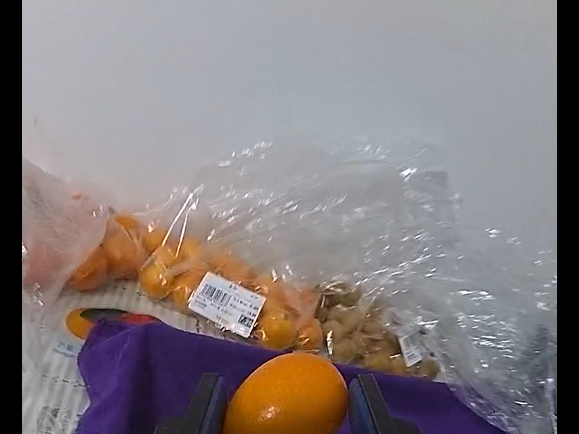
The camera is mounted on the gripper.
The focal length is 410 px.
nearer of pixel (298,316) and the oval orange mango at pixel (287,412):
the oval orange mango at pixel (287,412)
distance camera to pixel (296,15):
364 millimeters
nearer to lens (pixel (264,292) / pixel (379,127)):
pixel (264,292)
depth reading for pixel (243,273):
357 millimeters
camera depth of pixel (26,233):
244 millimeters
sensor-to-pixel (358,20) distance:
373 millimeters
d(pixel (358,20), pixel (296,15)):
61 millimeters
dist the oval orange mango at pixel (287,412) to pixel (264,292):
245 millimeters
